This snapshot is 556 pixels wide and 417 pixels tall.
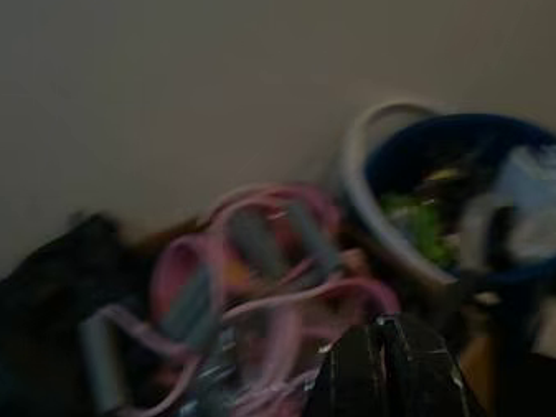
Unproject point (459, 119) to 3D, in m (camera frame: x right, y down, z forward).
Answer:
(0.240, -0.118, 0.891)

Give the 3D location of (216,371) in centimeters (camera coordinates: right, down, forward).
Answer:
(-6.2, 16.8, 69.2)

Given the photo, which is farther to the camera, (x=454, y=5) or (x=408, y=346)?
(x=454, y=5)

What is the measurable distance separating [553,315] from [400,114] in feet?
1.266

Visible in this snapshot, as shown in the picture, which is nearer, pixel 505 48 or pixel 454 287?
pixel 454 287

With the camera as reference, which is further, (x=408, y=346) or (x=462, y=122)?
(x=462, y=122)

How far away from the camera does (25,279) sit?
77.3 cm

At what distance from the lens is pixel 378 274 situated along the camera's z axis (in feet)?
2.514

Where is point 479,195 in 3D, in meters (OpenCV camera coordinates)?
(0.260, -0.017, 0.862)

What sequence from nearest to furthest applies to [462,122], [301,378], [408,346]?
[408,346]
[301,378]
[462,122]

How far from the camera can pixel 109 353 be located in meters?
0.703

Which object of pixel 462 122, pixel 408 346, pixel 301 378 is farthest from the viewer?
pixel 462 122

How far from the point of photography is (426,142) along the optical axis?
0.891 metres

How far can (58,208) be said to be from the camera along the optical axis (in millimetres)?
804

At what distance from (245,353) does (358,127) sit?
0.317 meters

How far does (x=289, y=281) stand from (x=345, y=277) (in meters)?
0.064

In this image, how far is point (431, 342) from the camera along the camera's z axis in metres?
0.090

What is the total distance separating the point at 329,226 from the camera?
76.7cm

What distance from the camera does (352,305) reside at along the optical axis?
29.12 inches

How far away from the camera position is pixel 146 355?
0.708m

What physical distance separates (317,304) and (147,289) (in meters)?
0.197

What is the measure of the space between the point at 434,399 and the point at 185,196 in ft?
2.620

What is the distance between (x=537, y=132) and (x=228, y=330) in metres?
0.483
